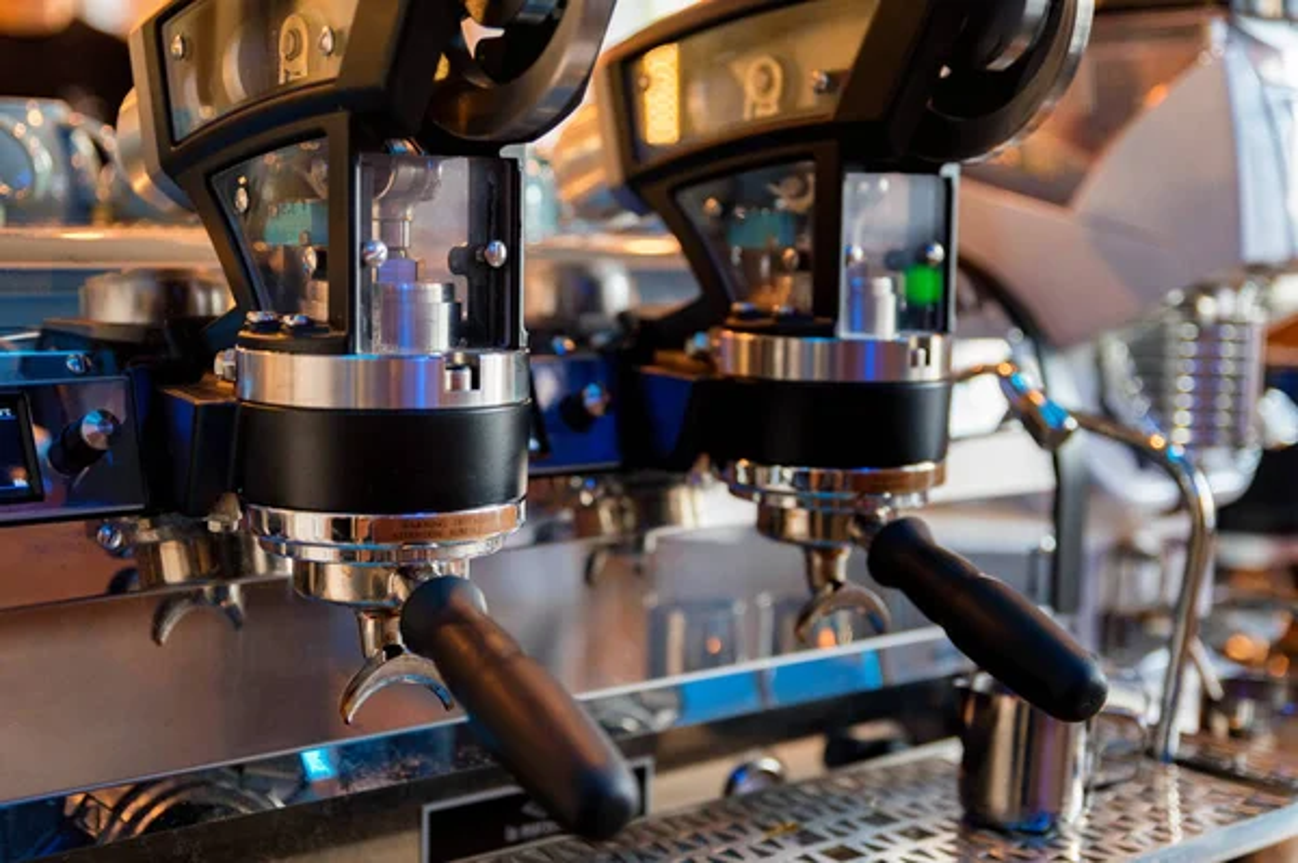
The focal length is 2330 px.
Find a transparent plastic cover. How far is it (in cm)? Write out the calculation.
Location: (896, 254)
Opposite edges: (890, 336), (901, 174)
Apparent size = sqrt((901 - 890)^2 + (336 - 174)^2) = 162 px
True size: about 6.6 cm
Depth = focal length * true size / apparent size = 2330 * 6.6 / 162 = 94.9 cm
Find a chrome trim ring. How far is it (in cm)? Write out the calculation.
Location: (383, 379)
Opposite edges: (239, 379), (526, 379)
Apparent size = 526 - 239 = 287 px
True size: about 9.8 cm
Depth = focal length * true size / apparent size = 2330 * 9.8 / 287 = 79.6 cm
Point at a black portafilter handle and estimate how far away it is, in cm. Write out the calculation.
Location: (522, 710)
Opposite edges: (416, 589), (621, 827)
Apparent size = sqrt((621 - 416)^2 + (827 - 589)^2) = 314 px
True size: about 9.9 cm
Depth = focal length * true size / apparent size = 2330 * 9.9 / 314 = 73.5 cm
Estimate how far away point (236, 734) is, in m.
0.914
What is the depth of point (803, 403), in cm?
92.6
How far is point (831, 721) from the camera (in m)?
1.129
